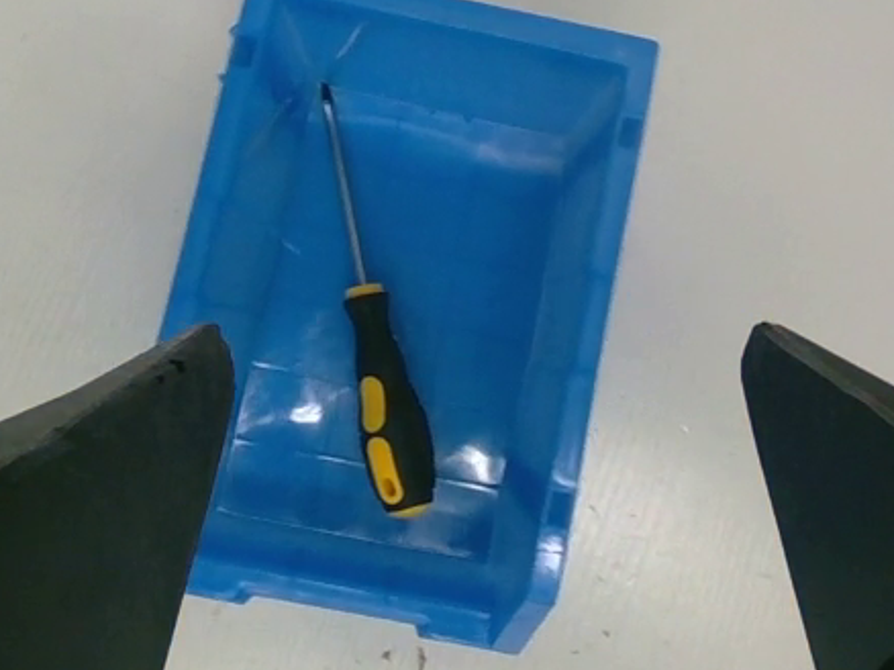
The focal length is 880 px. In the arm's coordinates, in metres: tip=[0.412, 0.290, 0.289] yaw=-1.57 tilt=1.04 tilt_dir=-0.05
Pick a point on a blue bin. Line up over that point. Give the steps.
Blue bin: at (492, 94)
Going straight down, the gripper lands at: (446, 361)
Error right in the picture ≈ 0.017 m
Error up in the picture ≈ 0.114 m
Picture right, in the arm's axes = (cos(yaw), sin(yaw)) = (cos(-1.57), sin(-1.57)) = (0.001, -1.000)
Picture up, in the arm's axes = (-sin(yaw), cos(yaw)) = (1.000, 0.001)
Move = error right × picture right + error up × picture up = 0.017 × (0.001, -1.000) + 0.114 × (1.000, 0.001) = (0.114, -0.017) m
New position = tip + move = (0.412, 0.290) + (0.114, -0.017) = (0.526, 0.273) m
Length of the move = √(0.114² + (-0.017)²) = 0.115 m
Lined up to begin with (within 0.02 m)? 0.115 ≥ 0.02, so no
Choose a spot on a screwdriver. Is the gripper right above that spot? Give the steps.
Screwdriver: at (390, 409)
Going straight down, the gripper lands at: (446, 361)
Error right in the picture ≈ -0.025 m
Error up in the picture ≈ -0.021 m
Picture right, in the arm's axes = (cos(yaw), sin(yaw)) = (cos(-1.57), sin(-1.57)) = (0.001, -1.000)
Picture up, in the arm's axes = (-sin(yaw), cos(yaw)) = (1.000, 0.001)
Move = error right × picture right + error up × picture up = -0.025 × (0.001, -1.000) + (-0.021) × (1.000, 0.001) = (-0.021, 0.025) m
New position = tip + move = (0.412, 0.290) + (-0.021, 0.025) = (0.391, 0.315) m
Length of the move = √((-0.021)² + 0.025²) = 0.033 m
Lined up (within 0.02 m)? 0.033 ≥ 0.02, so no
